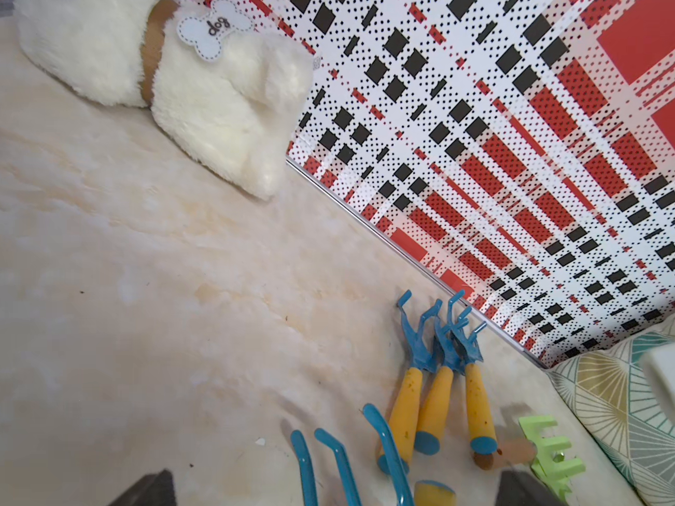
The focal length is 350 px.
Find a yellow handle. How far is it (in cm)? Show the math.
Pixel: (478, 406)
Endpoints: (473, 363), (485, 454)
Span in pixels = sqrt((485 - 473)^2 + (454 - 363)^2) = 92 px
Actual span ≈ 10.0 cm
Depth = focal length * actual span / span in pixels = 350 * 10.0 / 92 = 38.0 cm
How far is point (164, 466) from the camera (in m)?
0.19
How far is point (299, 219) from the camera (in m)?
0.40
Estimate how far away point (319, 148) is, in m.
0.50
